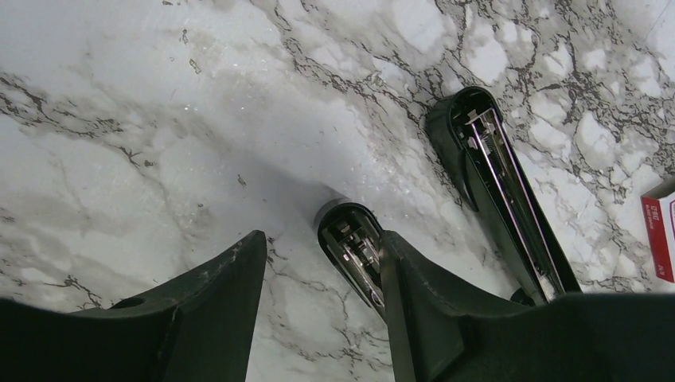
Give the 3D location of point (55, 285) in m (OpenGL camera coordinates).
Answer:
(-0.131, -0.041, -0.156)

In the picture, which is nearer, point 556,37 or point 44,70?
point 44,70

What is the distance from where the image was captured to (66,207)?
150 millimetres

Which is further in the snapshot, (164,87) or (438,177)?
(438,177)

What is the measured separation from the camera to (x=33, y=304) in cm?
15.5

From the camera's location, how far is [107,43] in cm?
14.0

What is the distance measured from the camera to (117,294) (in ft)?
0.534

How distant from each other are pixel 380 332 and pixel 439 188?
90 millimetres

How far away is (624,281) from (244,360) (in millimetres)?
262

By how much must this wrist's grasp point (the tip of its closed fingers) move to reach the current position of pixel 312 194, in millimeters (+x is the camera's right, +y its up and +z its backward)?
(-7, 19, -24)

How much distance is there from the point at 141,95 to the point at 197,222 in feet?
0.199

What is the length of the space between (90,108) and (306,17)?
0.332 feet

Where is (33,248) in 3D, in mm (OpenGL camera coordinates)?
(-136, -24, -151)

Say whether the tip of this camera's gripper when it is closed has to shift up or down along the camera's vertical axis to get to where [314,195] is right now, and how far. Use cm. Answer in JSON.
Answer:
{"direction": "up", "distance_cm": 1.9}

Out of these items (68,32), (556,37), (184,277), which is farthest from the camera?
(556,37)

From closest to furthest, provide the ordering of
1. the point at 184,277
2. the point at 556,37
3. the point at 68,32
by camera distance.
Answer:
the point at 184,277 → the point at 68,32 → the point at 556,37

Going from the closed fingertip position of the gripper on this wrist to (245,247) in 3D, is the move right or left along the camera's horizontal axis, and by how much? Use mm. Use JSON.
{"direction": "left", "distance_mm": 25}

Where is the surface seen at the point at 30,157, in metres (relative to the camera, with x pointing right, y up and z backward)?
(-0.130, 0.015, -0.143)

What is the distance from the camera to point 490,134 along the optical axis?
0.517ft

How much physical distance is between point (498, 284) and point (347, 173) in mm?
122

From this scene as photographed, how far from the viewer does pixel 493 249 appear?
20.6 cm

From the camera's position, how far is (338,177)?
0.175 m

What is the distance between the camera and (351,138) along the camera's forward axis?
17.2cm

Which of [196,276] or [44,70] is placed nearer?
[196,276]

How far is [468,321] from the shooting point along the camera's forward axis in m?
0.052

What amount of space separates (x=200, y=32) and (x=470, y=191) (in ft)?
0.493

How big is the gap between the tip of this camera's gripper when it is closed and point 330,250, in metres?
0.009
